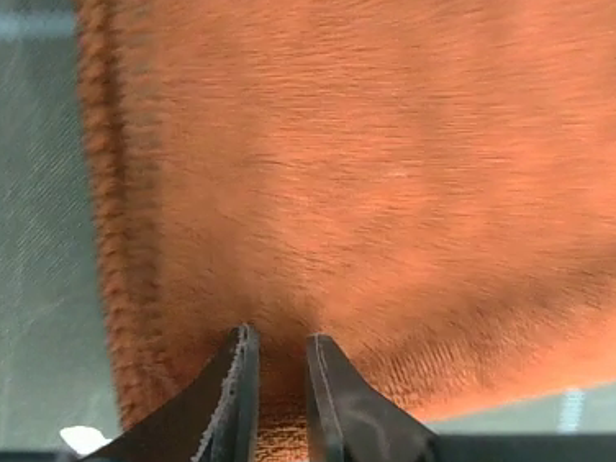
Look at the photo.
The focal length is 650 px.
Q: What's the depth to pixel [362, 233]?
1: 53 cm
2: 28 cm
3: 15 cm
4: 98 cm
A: 3
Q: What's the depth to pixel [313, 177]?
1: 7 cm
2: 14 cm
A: 2
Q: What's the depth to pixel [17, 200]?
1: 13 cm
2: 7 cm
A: 1
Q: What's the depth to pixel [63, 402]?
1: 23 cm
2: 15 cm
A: 2
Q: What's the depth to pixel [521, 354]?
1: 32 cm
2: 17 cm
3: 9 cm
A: 2
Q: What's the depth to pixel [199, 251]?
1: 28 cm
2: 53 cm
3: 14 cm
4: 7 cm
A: 3
